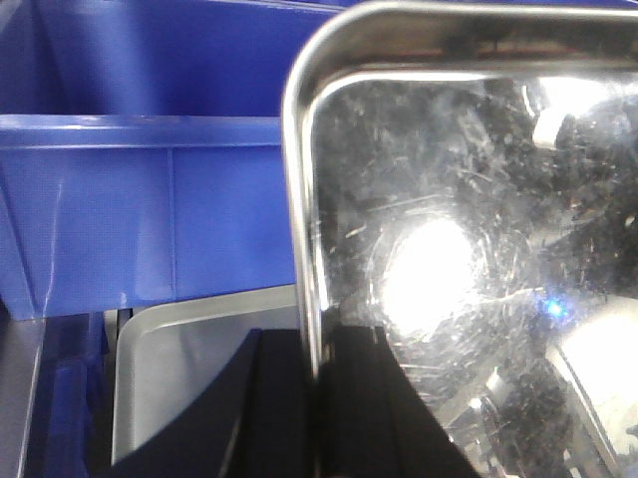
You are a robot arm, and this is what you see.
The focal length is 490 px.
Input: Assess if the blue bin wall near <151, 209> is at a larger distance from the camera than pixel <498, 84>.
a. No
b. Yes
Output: b. Yes
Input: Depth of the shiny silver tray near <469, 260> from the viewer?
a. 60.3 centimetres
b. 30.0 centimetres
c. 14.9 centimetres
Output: c. 14.9 centimetres
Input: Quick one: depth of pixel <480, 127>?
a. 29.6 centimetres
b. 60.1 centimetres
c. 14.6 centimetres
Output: c. 14.6 centimetres
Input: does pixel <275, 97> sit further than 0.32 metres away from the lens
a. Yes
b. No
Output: a. Yes
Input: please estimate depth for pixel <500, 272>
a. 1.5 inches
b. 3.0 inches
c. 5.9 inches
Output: c. 5.9 inches
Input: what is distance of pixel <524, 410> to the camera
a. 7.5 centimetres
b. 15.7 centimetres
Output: b. 15.7 centimetres
